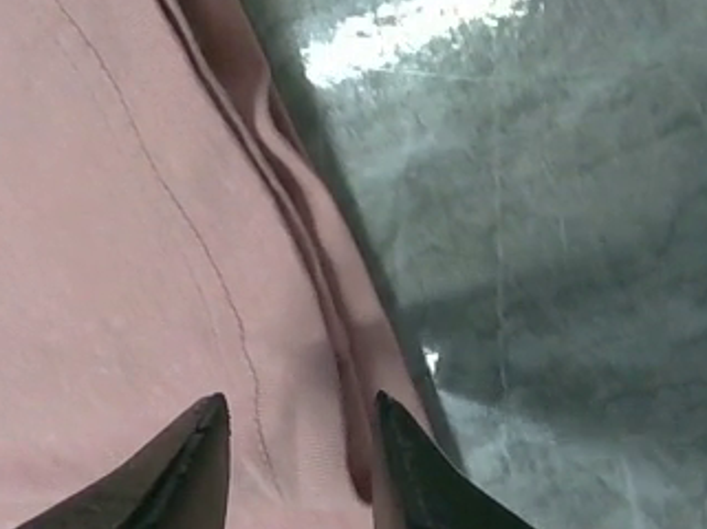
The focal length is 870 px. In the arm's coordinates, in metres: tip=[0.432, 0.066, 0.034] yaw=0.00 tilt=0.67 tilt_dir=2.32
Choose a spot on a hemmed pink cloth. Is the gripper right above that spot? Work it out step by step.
Hemmed pink cloth: pixel (62, 228)
Going straight down, the gripper lands at: (339, 383)
Offset right in the picture ≈ -0.065 m
Offset up in the picture ≈ 0.021 m
Picture right, in the arm's axes = (cos(yaw), sin(yaw)) = (cos(0.00), sin(0.00)) = (1.000, 0.000)
Picture up, in the arm's axes = (-sin(yaw), cos(yaw)) = (0.000, 1.000)
Move = offset right * picture right + offset up * picture up = -0.065 * (1.000, 0.000) + 0.021 * (0.000, 1.000) = (-0.065, 0.021) m
New position = tip + move = (0.432, 0.066) + (-0.065, 0.021) = (0.367, 0.087) m
Distance to move = sqrt((-0.065)^2 + 0.021^2) = 0.068 m
Lined up (within 0.02 m)? 0.068 >= 0.02, so no
